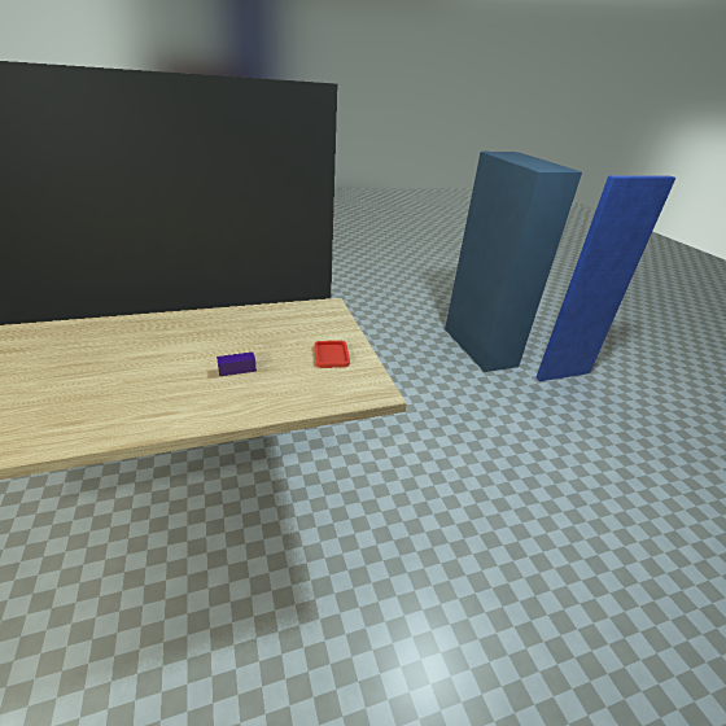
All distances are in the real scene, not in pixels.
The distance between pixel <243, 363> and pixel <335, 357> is 238 mm.
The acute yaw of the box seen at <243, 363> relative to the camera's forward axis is 67 deg.
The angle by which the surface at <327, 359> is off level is 4 deg.
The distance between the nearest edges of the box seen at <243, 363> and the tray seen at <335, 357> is 149 mm.
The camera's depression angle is 34 deg.
